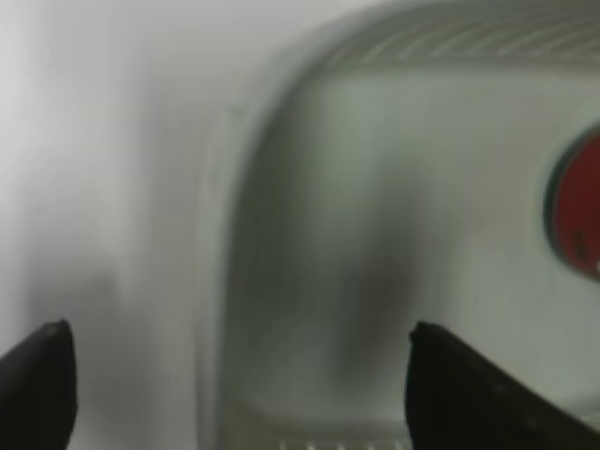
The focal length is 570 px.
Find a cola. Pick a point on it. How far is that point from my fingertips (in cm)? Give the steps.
Where the fingertips would meet: at (241, 370), depth ≈ 12.0 cm
Cola: at (583, 202), depth ≈ 17.6 cm
Ahead = object depth - fingertip depth = 17.6 - 12.0 = 5.6 cm
Right of the fingertips ≈ 10.6 cm
Down from the fingertips ≈ -3.7 cm
Straight-line distance = sqrt(ahead^2 + right^2 + down^2) = sqrt(5.6^2 + 10.6^2 + (-3.7)^2) = 12.5 cm
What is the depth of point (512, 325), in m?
0.193
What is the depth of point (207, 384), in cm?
18.3
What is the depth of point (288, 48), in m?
0.161
